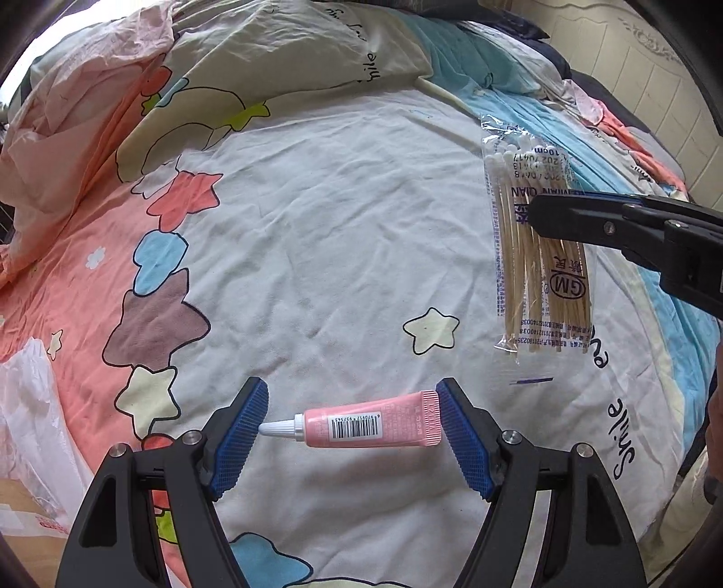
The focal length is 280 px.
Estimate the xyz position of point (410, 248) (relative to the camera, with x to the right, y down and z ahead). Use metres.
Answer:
(0.040, -0.041, 0.180)

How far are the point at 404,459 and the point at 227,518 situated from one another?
0.103 metres

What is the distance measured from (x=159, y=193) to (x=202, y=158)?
58mm

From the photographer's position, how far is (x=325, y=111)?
265 millimetres

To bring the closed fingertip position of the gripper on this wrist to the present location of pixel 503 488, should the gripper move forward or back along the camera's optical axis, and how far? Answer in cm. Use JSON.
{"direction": "back", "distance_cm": 7.7}

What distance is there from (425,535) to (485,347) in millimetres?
114

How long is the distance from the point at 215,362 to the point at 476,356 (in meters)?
0.152

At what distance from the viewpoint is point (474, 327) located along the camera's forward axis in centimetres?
15.6

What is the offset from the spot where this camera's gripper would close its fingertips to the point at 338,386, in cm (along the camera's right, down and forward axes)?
(-0.6, 0.5, 1.3)

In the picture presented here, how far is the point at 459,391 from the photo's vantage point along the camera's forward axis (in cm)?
10.1

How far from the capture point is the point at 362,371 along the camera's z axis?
5.77 inches

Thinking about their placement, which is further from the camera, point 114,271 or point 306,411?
point 114,271

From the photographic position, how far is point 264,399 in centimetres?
11.1

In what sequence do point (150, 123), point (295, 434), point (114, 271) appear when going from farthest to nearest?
point (150, 123), point (114, 271), point (295, 434)

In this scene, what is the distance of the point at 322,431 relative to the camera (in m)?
0.102

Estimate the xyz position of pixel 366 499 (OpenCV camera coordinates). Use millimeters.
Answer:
(8, 94, 115)

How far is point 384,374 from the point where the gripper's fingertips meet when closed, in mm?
23

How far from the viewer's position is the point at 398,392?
141mm

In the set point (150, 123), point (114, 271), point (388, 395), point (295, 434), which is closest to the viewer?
point (295, 434)

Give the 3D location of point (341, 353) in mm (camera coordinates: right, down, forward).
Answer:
(-5, 23, 151)

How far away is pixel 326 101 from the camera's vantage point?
27.4cm

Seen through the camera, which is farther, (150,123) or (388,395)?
(150,123)

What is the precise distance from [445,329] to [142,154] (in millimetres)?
391

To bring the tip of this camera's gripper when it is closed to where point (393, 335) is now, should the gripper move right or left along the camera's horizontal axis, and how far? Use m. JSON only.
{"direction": "right", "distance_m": 0.024}

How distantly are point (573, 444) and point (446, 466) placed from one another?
3.82 inches

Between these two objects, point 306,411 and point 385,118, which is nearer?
point 306,411

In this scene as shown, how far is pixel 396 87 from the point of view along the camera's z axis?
0.300 metres
